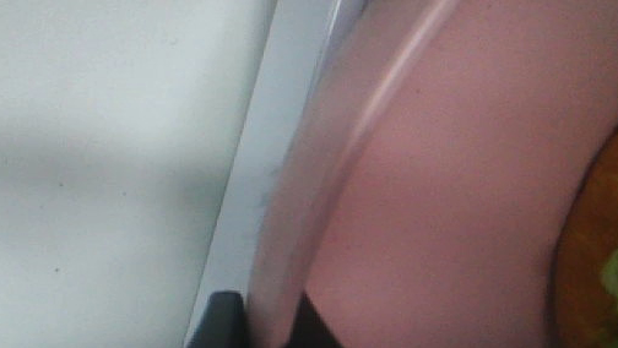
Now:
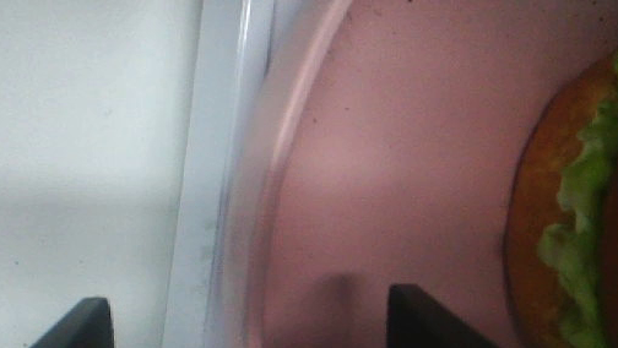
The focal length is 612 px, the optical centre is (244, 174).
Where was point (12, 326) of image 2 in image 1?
[49, 254]
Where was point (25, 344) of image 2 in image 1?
[58, 274]
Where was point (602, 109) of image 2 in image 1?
out of view
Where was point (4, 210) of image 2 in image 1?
[56, 134]
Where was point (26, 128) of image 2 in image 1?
[89, 51]
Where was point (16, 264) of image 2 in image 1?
[60, 191]
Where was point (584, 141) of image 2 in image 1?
out of view
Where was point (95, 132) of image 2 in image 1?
[156, 67]
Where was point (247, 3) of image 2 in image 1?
out of view
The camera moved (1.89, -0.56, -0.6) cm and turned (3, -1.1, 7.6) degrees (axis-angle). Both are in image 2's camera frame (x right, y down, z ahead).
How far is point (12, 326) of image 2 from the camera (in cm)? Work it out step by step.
In image 1: (49, 254)
Lens distortion: small
Without the rotation = (49, 254) rotated by (-3, 1.1, -7.6) degrees = (75, 311)
Disparity in x = 75 - 12 = 63 px
Pixels from centre = 75 - 244 = -169 px
Depth = (focal length × move right - pixels from centre × move ahead) / disparity = (612 × 1.89 - (-169) × (-0.6)) / 63 = (1156.68 - 101.4) / 63 = 1055.28 / 63 = 16.8 cm
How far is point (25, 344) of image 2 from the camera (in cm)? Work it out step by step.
In image 1: (58, 274)
Lens distortion: small
Without the rotation = (58, 274) rotated by (-3, 1.1, -7.6) degrees = (86, 330)
Disparity in x = 86 - 25 = 61 px
Pixels from centre = 86 - 244 = -158 px
Depth = (focal length × move right - pixels from centre × move ahead) / disparity = (612 × 1.89 - (-158) × (-0.6)) / 61 = (1156.68 - 94.8) / 61 = 1061.88 / 61 = 17.4 cm
